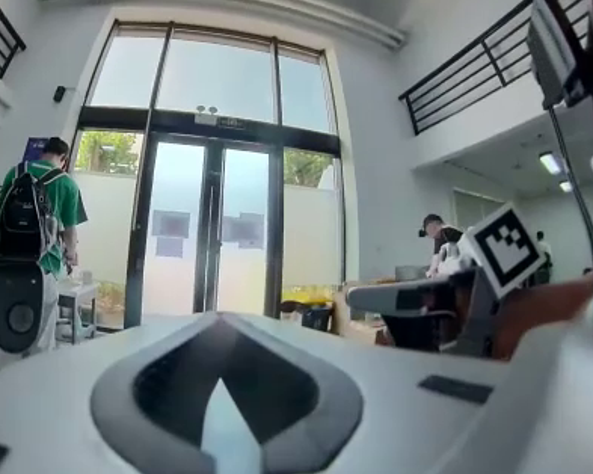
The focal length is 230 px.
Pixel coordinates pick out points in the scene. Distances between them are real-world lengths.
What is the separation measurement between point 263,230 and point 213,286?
85.1 centimetres

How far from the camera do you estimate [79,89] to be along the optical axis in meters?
1.443

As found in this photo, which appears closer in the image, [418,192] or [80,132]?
[80,132]

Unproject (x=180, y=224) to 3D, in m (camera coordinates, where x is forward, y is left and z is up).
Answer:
(2.224, 1.233, 0.116)

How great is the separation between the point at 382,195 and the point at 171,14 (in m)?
3.953

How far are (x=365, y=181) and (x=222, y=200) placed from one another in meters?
1.811

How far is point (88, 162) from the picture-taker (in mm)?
1737

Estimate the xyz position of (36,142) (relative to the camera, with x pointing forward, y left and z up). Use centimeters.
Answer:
(120.2, 259.9, 91.6)

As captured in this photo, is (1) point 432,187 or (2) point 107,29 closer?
(2) point 107,29

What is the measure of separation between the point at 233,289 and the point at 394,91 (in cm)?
391.5

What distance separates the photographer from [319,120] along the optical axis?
310.3 cm

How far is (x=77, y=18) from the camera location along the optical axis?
4.069 ft

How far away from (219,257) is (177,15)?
3.517 metres

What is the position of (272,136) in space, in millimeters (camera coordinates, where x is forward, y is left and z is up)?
(2699, 257, 1257)

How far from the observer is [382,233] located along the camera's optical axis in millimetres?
3010

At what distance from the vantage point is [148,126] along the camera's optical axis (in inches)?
78.90

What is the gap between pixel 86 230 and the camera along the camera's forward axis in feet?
5.722

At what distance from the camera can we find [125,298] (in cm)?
190.5

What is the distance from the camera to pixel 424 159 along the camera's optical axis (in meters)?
3.248

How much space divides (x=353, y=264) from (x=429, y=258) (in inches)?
54.11
